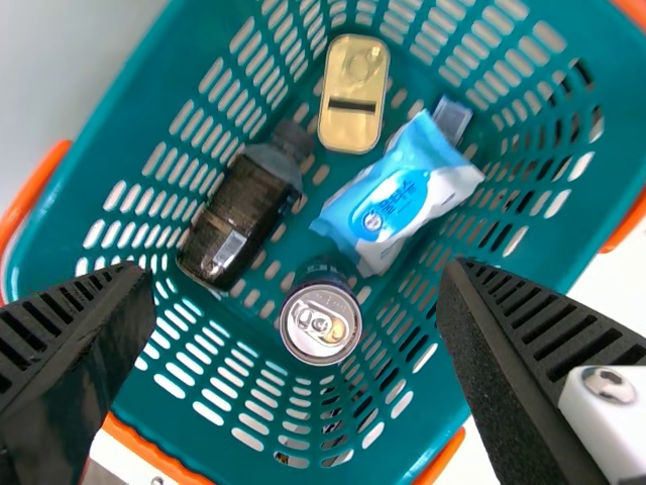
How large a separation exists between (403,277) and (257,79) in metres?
0.222

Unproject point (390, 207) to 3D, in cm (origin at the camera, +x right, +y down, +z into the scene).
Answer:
(5.9, -2.5, 34.6)

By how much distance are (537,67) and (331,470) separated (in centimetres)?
32.3

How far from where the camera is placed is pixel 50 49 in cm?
35.8

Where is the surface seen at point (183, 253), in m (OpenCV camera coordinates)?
(-0.125, 0.015, 0.351)

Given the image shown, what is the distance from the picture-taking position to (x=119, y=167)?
23.7 centimetres

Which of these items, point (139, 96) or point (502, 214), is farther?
point (502, 214)

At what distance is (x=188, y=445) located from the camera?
24.5 cm

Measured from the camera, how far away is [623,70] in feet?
0.772

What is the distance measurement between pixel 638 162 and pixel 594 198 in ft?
0.089

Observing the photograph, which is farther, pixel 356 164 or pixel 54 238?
pixel 356 164

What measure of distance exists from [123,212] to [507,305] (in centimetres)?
25.6

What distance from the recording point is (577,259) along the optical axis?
0.208m

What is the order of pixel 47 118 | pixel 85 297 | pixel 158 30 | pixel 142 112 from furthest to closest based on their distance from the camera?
pixel 47 118
pixel 142 112
pixel 158 30
pixel 85 297

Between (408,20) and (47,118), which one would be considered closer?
(408,20)

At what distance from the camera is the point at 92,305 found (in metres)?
0.092

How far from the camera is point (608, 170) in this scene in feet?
0.742

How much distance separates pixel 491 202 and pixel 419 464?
0.682 ft

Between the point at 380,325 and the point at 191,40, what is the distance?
0.275 m

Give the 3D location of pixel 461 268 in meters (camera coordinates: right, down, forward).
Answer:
(0.039, 0.009, 0.110)

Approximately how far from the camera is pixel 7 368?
71mm

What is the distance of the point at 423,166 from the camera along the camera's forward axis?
0.331 m

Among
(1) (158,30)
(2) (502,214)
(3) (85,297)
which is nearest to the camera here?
(3) (85,297)
